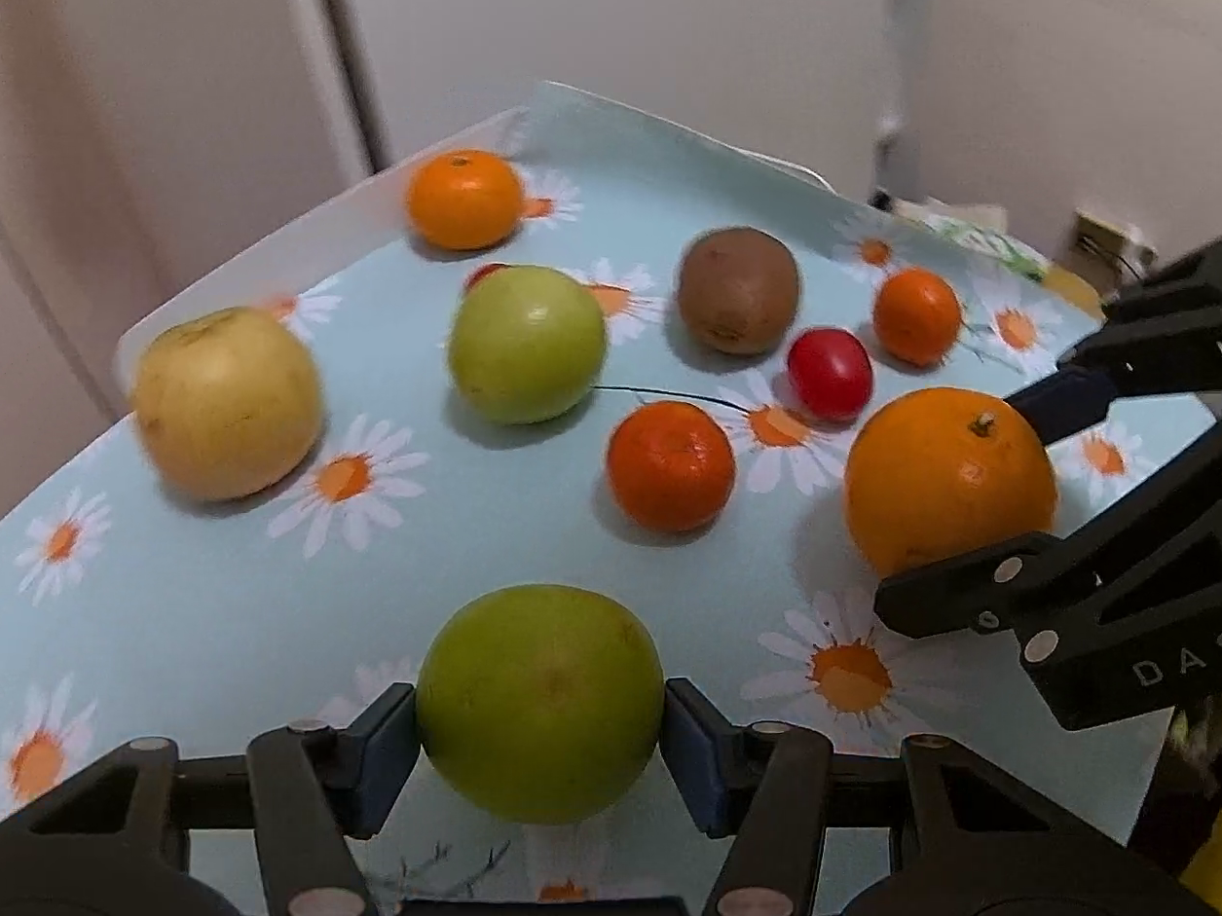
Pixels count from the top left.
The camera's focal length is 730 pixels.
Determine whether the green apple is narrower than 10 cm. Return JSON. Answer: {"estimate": true}
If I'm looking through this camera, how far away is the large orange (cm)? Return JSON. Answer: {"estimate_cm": 15.4}
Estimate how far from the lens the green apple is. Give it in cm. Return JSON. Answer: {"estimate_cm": 12.3}
